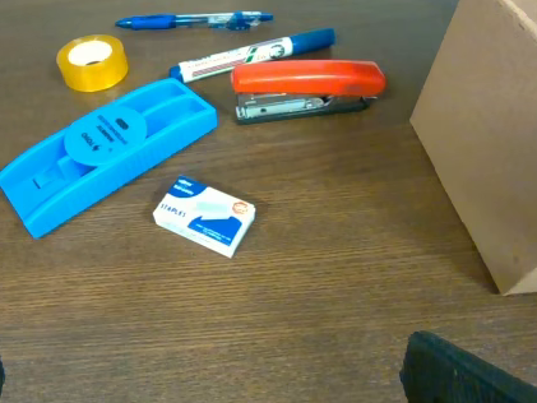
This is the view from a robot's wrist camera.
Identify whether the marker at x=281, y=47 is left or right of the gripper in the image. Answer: Confirmed: right.
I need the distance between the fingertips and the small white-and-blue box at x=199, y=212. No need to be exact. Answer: It's 0.14 m.
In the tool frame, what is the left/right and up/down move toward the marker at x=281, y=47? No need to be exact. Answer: To center the marker at x=281, y=47 on the tool axis, the gripper moves 0.06 m to the right and 0.04 m up.
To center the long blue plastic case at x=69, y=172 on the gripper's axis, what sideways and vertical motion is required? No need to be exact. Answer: In the end effector's frame, pointing the fingers straight at the long blue plastic case at x=69, y=172 calls for a shift of 0.08 m to the left and 0.02 m down.
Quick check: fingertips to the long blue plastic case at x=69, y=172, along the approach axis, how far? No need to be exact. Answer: 0.17 m or so.
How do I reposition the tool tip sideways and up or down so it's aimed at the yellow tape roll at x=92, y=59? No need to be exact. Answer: The move is 0.09 m to the left and 0.03 m up.
